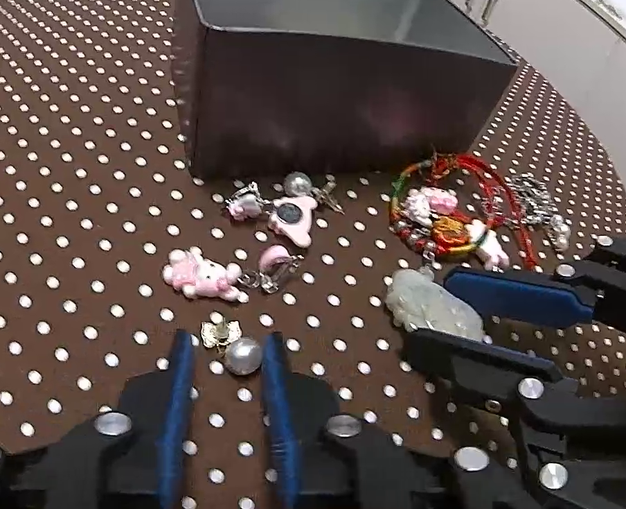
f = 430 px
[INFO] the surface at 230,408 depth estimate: 12 cm
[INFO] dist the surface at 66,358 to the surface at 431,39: 24 cm
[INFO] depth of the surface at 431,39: 22 cm
